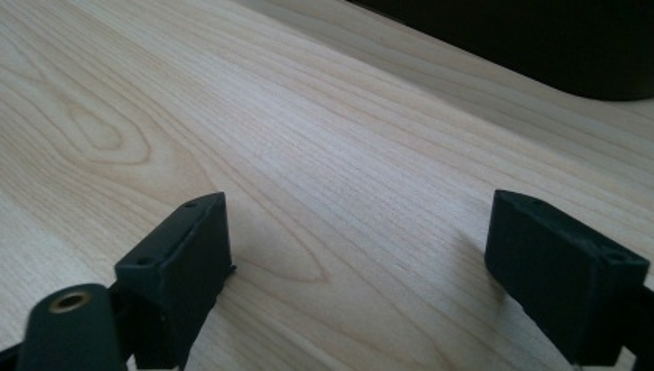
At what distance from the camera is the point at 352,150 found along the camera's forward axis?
12.3 centimetres

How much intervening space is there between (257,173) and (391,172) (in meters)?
0.05

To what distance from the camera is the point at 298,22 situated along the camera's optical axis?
0.521 ft

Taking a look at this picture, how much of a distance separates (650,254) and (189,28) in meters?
0.20

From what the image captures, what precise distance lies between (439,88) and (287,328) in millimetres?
107

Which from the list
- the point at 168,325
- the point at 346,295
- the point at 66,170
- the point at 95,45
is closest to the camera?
the point at 168,325

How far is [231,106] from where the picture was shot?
13.4 centimetres

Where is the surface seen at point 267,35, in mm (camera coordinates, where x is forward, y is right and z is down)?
(155, -27, -69)

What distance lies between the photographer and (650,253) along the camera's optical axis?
0.10 meters

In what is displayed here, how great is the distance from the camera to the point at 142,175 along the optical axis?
119 mm

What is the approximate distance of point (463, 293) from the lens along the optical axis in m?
0.10

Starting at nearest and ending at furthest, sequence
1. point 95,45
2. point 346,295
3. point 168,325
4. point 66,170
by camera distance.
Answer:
1. point 168,325
2. point 346,295
3. point 66,170
4. point 95,45

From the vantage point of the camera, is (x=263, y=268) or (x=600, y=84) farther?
(x=600, y=84)

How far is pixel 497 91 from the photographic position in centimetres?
13.6

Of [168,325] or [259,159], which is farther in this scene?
[259,159]

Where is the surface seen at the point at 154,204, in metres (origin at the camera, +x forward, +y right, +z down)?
(0.113, -0.058, 0.007)

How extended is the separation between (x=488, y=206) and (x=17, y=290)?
14.7 cm

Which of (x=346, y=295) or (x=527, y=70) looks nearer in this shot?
(x=346, y=295)

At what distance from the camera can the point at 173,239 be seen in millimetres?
66

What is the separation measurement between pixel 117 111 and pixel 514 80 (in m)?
0.16

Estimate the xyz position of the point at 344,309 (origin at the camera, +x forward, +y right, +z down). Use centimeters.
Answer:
(9.6, 0.5, 3.5)

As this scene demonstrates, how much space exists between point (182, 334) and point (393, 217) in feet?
0.23

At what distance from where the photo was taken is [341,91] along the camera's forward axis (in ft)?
0.45
